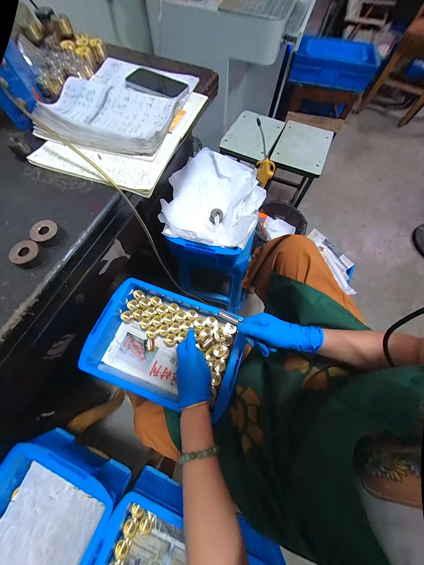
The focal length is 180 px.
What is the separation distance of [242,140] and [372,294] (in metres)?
1.101

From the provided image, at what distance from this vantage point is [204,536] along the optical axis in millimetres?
216

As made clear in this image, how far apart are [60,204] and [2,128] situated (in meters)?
0.283

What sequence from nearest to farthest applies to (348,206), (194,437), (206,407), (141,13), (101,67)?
(194,437)
(206,407)
(101,67)
(141,13)
(348,206)

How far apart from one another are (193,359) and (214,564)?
23.6 centimetres

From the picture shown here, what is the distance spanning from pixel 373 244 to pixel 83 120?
1.562m

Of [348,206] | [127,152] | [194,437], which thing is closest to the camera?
[194,437]

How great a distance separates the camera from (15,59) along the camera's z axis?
40.9cm

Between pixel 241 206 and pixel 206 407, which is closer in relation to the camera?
pixel 206 407

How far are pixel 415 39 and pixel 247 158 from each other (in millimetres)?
1732

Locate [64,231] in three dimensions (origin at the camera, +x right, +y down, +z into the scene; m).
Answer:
(-0.246, -0.085, 0.305)

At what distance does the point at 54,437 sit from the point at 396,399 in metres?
0.653

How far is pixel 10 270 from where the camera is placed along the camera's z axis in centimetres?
27.6

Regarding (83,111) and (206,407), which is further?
(83,111)

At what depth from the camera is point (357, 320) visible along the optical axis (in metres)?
0.404

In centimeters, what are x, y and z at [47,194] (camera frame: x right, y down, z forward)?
(-29.9, -16.1, 33.3)

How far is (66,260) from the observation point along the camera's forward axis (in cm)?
29.2

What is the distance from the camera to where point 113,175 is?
351 millimetres

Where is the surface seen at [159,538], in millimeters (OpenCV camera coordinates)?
(-113, 549, 391)

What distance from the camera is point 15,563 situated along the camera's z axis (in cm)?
35.3

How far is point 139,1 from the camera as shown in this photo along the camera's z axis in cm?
83.3

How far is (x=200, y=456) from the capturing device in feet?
0.887

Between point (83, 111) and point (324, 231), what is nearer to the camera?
point (83, 111)
